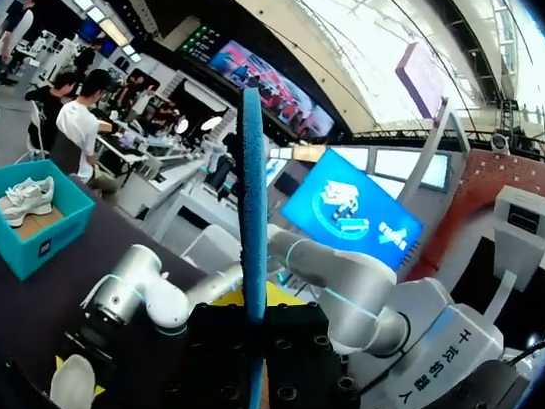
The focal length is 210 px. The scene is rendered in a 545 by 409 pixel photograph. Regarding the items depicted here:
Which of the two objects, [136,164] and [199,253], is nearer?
[199,253]

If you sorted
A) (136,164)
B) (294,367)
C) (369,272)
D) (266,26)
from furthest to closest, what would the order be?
(266,26)
(136,164)
(369,272)
(294,367)

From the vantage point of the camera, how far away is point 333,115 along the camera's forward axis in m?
5.899

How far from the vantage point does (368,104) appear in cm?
490.4

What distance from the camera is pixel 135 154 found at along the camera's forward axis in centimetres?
180.4

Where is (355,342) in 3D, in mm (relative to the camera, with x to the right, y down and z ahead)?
(154, 248, 301)

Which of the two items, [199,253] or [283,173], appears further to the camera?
[283,173]

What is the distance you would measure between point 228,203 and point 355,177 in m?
1.386

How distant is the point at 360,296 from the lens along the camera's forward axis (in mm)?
310

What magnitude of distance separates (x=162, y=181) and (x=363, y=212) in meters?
2.428

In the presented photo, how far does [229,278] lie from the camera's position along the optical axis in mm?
559

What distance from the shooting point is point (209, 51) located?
4.936 m

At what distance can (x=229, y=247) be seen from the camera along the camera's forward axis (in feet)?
5.608

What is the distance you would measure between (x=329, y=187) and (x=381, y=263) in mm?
1315

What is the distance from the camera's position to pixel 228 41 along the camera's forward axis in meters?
4.883

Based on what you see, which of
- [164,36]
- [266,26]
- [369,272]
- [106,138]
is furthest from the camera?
[164,36]

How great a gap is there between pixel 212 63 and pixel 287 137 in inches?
130.72

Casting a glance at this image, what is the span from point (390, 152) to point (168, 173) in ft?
12.394

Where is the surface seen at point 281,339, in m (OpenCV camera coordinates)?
(0.004, 0.053, 0.071)

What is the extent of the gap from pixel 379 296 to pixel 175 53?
7.359 meters

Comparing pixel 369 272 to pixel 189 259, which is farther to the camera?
pixel 189 259

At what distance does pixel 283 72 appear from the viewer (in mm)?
5408

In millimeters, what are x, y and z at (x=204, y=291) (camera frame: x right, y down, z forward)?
(-175, 229, 502)
